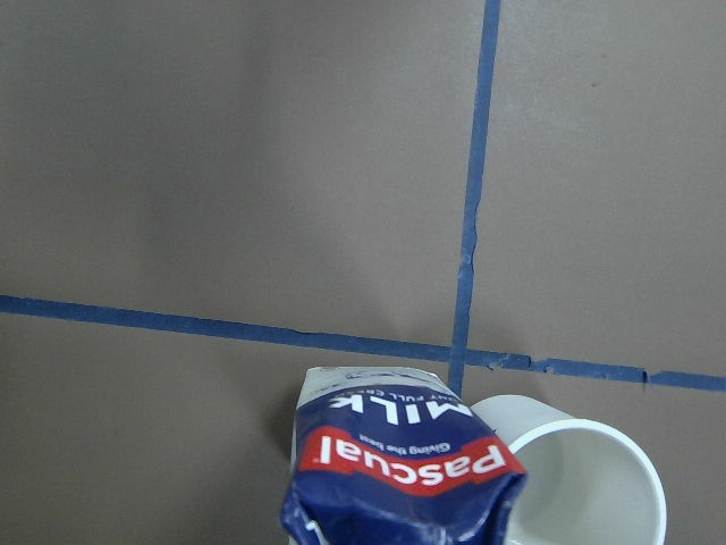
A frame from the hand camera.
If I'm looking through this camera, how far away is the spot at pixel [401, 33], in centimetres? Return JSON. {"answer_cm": 33.1}
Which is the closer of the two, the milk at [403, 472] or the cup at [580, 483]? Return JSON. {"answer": "milk"}
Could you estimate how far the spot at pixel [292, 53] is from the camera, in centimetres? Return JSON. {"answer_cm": 32.4}
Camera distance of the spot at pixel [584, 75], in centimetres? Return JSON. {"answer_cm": 34.4}
